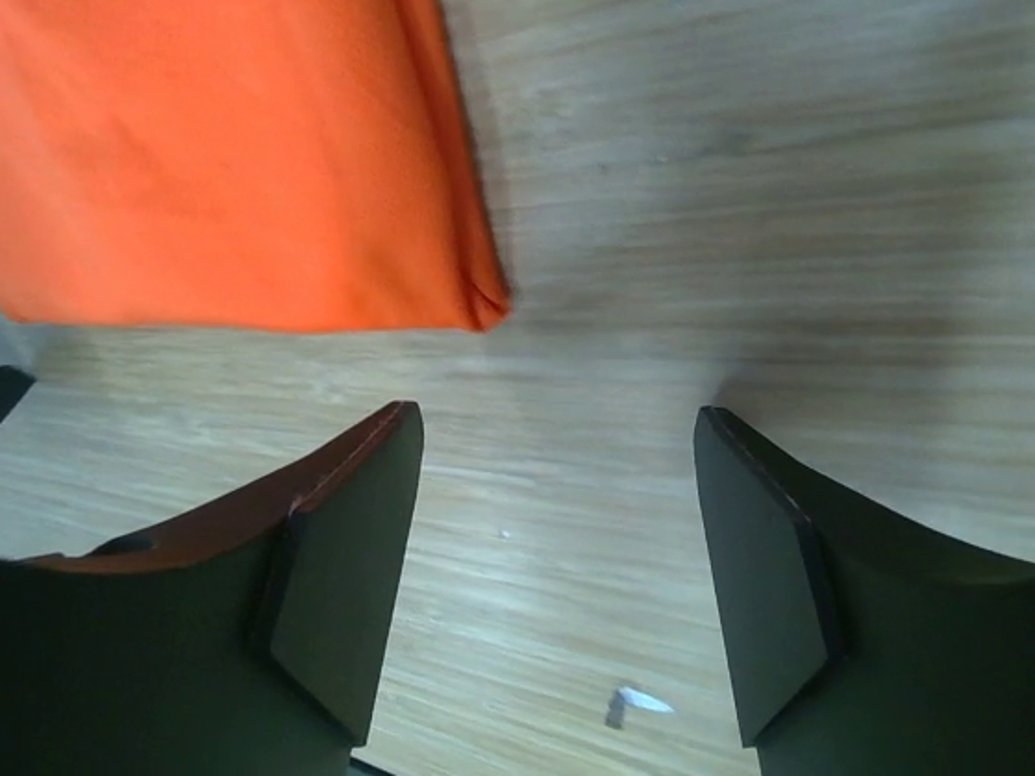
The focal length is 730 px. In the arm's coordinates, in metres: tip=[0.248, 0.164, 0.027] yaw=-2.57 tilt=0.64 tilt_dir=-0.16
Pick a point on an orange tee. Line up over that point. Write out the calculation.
Orange tee: pixel (221, 123)
Spot straight below the gripper: (591, 386)
Error right in the picture ≈ -0.080 m
Error up in the picture ≈ 0.053 m
Picture right, in the arm's axes = (cos(yaw), sin(yaw)) = (cos(-2.57), sin(-2.57)) = (-0.841, -0.541)
Picture up, in the arm's axes = (-sin(yaw), cos(yaw)) = (0.541, -0.841)
Move = error right * picture right + error up * picture up = -0.080 * (-0.841, -0.541) + 0.053 * (0.541, -0.841) = (0.096, -0.001) m
New position = tip + move = (0.248, 0.164) + (0.096, -0.001) = (0.344, 0.163) m
Distance to move = sqrt(0.096^2 + (-0.001)^2) = 0.096 m
Lined up before the move (within 0.02 m)? 0.096 >= 0.02, so no
